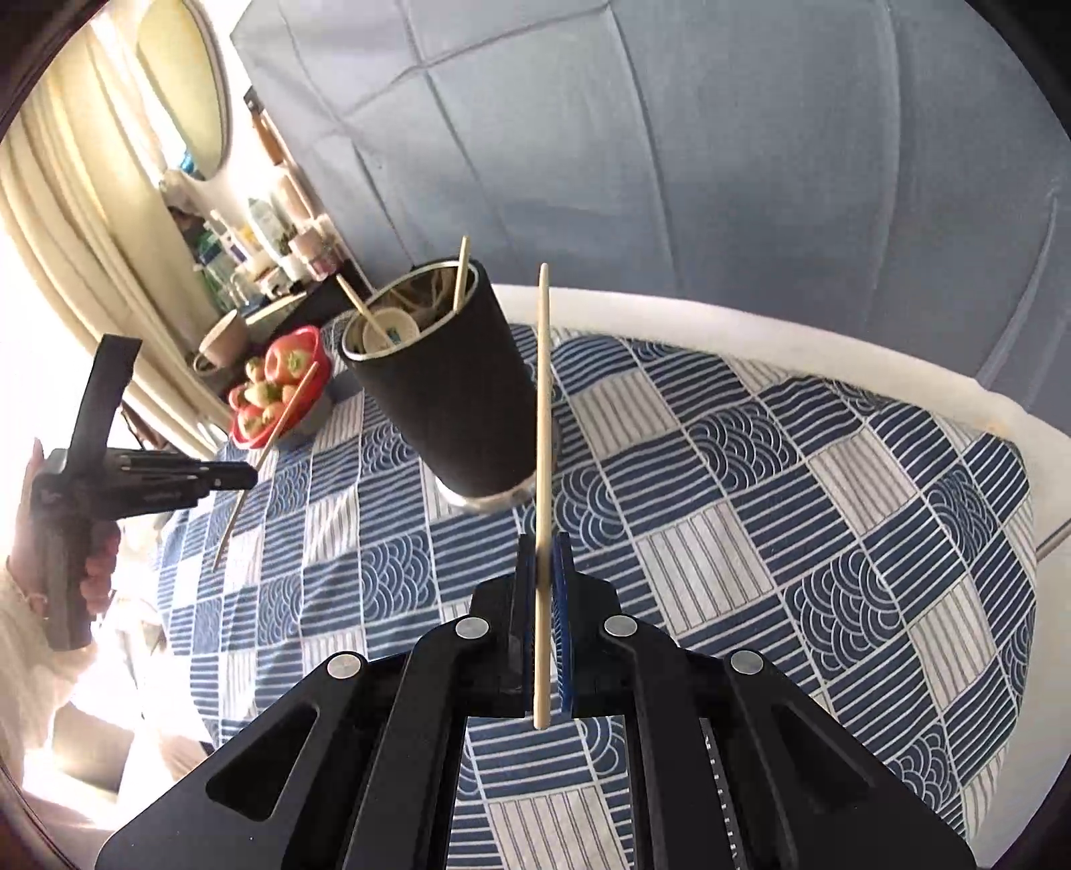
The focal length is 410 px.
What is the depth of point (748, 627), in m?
0.211
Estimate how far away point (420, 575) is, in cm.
30.5
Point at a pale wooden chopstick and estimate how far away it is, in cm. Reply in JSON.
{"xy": [359, 303], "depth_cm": 25.8}
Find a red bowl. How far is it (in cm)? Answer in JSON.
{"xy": [321, 375], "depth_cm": 43.0}
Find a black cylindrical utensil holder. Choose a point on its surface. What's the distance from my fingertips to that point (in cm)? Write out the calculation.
Where the fingertips would meet: at (537, 558), depth ~ 12.9 cm
Black cylindrical utensil holder: at (455, 391), depth ~ 23.8 cm
Forward = object depth - fingertip depth = 23.8 - 12.9 = 10.9 cm
Right of the fingertips ~ -4.7 cm
Down from the fingertips ~ -6.8 cm
Total distance = sqrt(forward**2 + right**2 + down**2) = sqrt(10.9**2 + (-4.7)**2 + (-6.8)**2) = 13.7 cm
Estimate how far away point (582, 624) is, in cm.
8.4
